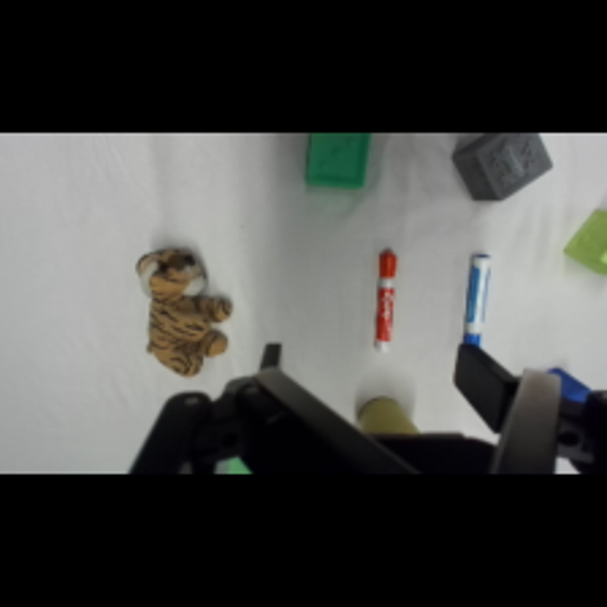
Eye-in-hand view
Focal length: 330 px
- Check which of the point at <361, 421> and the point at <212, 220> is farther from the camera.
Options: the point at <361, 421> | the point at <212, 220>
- the point at <361, 421>
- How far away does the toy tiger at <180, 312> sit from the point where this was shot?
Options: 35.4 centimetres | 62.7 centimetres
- 35.4 centimetres
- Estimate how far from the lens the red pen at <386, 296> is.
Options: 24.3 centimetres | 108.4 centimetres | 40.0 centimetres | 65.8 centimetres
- 40.0 centimetres
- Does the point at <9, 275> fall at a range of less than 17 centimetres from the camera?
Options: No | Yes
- No
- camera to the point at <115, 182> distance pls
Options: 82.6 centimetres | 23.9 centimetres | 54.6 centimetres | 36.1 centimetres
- 36.1 centimetres
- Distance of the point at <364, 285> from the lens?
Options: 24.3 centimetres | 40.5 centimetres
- 40.5 centimetres
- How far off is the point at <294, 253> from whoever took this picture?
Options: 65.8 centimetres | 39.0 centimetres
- 39.0 centimetres
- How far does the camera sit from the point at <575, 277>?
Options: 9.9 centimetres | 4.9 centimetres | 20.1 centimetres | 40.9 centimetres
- 40.9 centimetres
